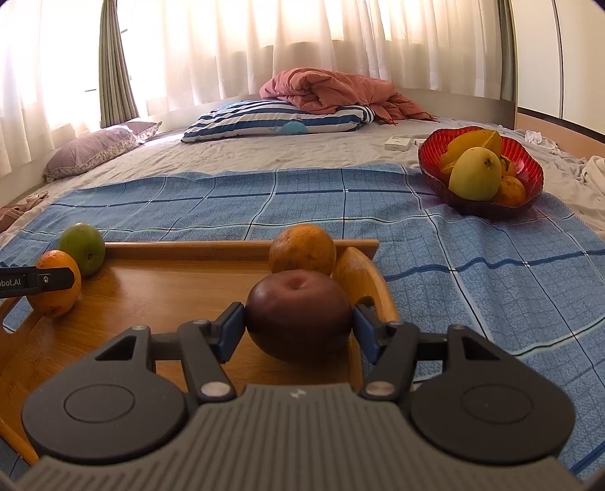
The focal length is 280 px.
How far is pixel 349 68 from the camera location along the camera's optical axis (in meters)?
1.250

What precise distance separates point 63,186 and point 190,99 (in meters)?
0.870

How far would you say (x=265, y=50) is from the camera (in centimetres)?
121.7

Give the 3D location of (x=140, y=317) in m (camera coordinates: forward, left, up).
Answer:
(0.202, 0.132, -0.064)

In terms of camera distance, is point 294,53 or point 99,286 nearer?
point 99,286

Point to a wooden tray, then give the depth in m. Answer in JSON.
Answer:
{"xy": [163, 291], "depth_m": 0.230}

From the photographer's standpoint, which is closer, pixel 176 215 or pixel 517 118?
pixel 176 215

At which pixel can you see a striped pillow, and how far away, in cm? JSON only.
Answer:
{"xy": [280, 121], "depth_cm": 88.4}

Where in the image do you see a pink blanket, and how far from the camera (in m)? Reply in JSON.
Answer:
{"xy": [333, 89], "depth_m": 0.855}

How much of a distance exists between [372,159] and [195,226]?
0.397m

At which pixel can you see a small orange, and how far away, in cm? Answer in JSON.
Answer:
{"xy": [303, 247], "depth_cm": 19.9}

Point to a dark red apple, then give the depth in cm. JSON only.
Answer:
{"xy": [299, 314], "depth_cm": 11.8}

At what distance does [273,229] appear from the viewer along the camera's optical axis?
0.320m

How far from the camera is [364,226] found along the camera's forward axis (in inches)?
12.22

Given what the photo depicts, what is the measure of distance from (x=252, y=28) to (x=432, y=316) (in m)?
1.523

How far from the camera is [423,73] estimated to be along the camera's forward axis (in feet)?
3.880

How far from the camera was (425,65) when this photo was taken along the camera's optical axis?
116.2cm

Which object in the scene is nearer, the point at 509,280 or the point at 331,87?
the point at 509,280

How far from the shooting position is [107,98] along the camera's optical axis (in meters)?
1.145

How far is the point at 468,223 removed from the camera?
29.7 centimetres

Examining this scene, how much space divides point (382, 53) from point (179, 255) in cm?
140.3

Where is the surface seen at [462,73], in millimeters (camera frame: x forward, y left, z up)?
(1139, -883, 903)

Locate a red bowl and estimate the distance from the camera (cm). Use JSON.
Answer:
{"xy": [480, 204], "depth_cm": 31.2}
